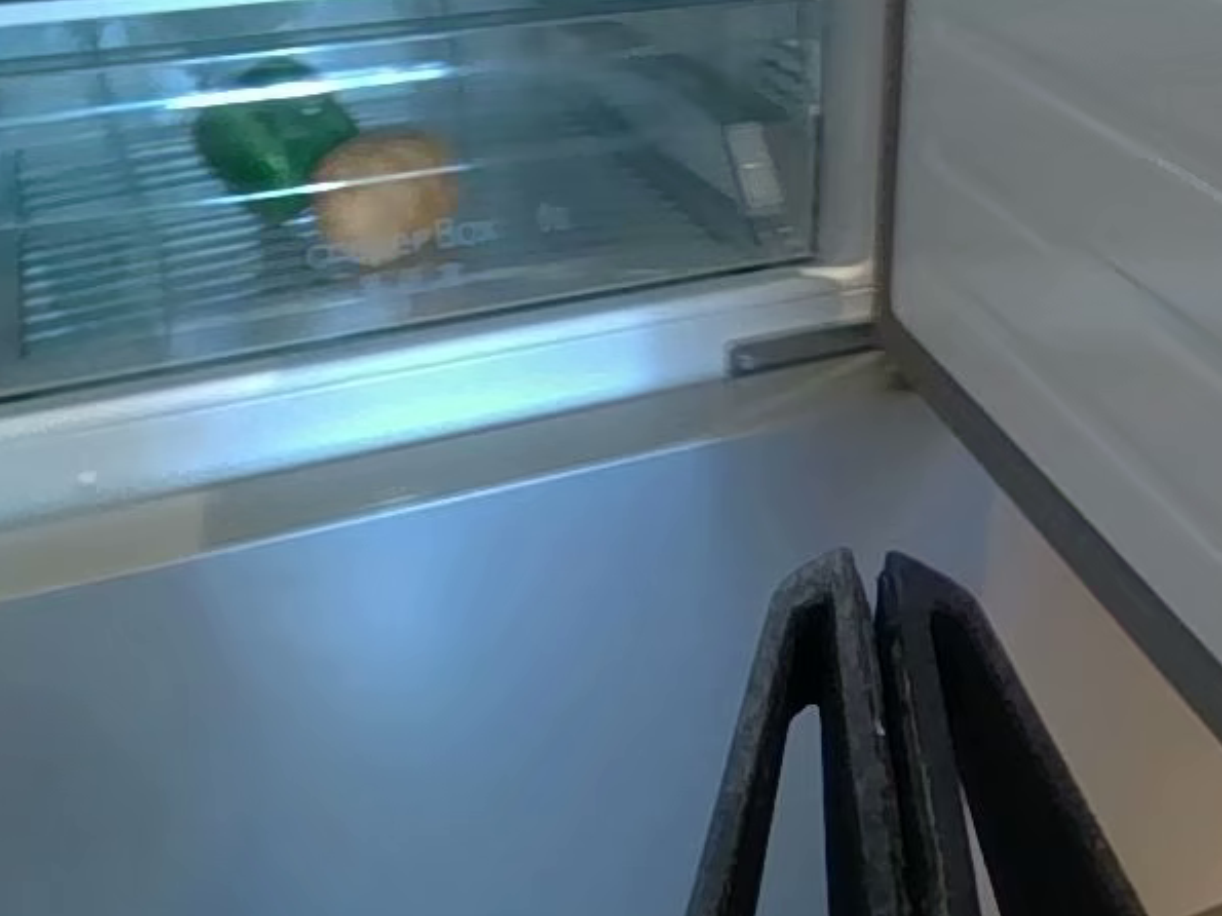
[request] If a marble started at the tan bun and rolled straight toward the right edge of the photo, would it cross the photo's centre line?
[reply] yes
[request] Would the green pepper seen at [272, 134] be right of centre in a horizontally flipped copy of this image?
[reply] yes
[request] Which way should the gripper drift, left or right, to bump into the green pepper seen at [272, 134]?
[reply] left
